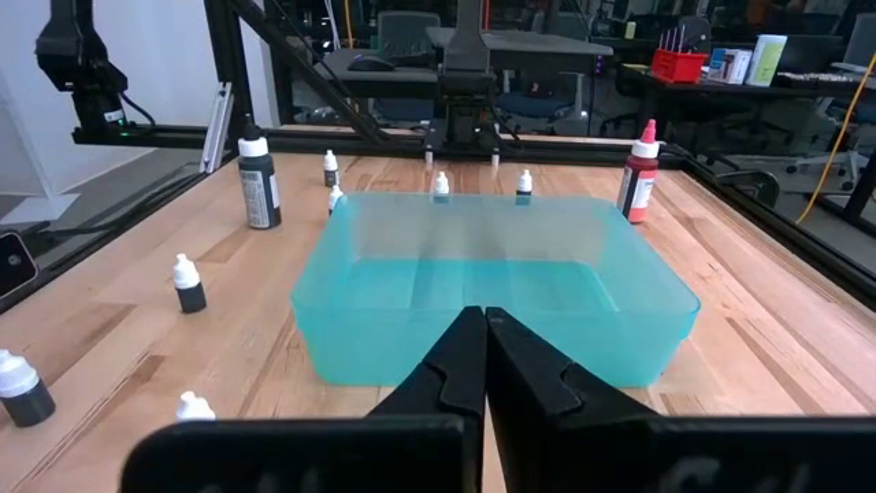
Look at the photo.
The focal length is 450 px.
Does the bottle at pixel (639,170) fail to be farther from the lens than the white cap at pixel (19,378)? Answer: No
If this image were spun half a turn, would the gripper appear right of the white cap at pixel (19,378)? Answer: No
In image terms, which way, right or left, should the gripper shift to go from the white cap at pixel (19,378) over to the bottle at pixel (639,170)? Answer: Right
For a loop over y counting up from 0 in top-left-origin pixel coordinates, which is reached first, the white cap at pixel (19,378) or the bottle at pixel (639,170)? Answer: The bottle
